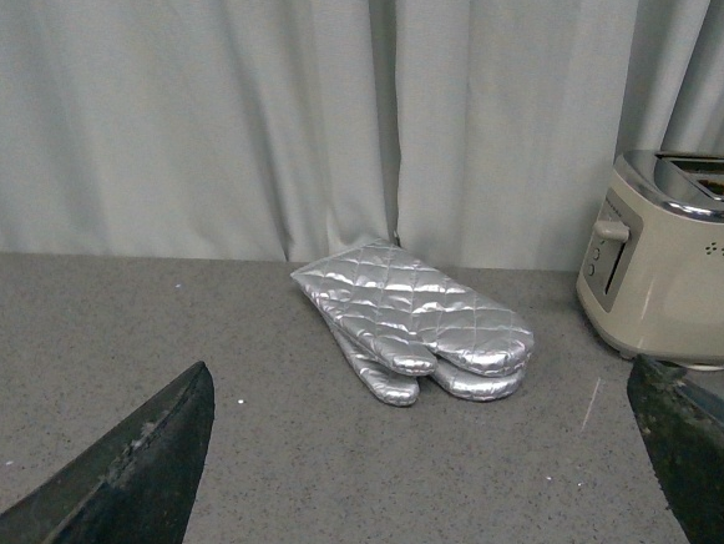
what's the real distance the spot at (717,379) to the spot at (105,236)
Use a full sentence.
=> The spot at (105,236) lies at a distance from the spot at (717,379) of about 0.769 m.
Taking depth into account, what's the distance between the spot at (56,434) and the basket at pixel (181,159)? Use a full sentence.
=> I can't tell, because I don't see any basket.
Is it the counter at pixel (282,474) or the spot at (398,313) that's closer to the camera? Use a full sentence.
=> Of the counter at pixel (282,474) and the spot at (398,313), the camera is closer to the counter at pixel (282,474).
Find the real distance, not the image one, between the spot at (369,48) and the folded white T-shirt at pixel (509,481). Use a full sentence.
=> This image doesn't seem to have a folded white T-shirt in it.
